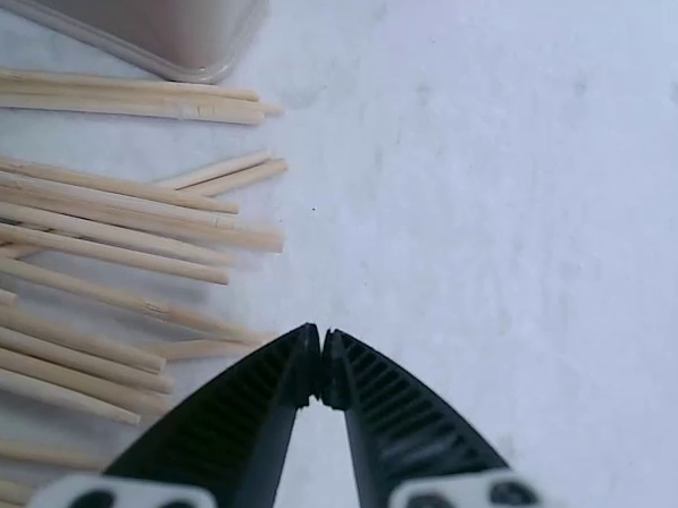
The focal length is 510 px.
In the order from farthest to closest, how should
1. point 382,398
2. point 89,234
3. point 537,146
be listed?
point 537,146 > point 89,234 > point 382,398

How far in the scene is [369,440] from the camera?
9.1cm

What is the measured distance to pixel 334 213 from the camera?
211 mm

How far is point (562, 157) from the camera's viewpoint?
254 mm

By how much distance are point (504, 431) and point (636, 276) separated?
10.4 cm

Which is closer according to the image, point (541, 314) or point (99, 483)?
point (99, 483)

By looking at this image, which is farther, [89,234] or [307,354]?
[89,234]

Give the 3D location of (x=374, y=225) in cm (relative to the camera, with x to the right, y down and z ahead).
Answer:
(1.5, -1.2, 21.4)

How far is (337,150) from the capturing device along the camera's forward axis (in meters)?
0.223

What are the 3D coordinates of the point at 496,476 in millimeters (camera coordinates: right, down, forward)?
(24, 35, 79)

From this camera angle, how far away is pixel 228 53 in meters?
0.213

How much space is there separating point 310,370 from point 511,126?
0.182 m

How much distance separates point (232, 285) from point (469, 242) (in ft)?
0.339

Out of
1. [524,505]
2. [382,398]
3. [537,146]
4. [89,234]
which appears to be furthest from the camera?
[537,146]

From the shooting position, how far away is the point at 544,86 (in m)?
0.270

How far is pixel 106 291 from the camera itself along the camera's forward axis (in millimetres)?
175

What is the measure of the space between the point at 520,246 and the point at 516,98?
0.084 m

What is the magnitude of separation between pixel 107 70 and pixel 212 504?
187 mm

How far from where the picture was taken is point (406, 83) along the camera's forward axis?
0.812 ft

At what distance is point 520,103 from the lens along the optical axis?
0.261m

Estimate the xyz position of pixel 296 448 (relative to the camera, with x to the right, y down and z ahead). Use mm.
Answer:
(-14, 66, 174)

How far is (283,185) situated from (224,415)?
127mm

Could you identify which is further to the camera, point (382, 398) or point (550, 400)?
point (550, 400)
